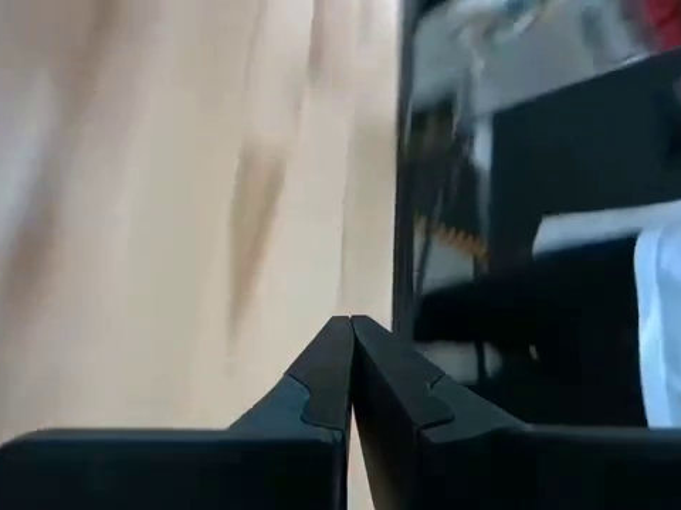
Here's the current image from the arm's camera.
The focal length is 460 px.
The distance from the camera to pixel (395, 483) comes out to 0.07 m.
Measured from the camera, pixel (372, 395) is 0.08 m away.
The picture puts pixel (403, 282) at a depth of 0.32 m.
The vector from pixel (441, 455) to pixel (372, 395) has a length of 0.03 m.
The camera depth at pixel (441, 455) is 0.05 m.
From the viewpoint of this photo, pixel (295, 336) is 0.25 m away.
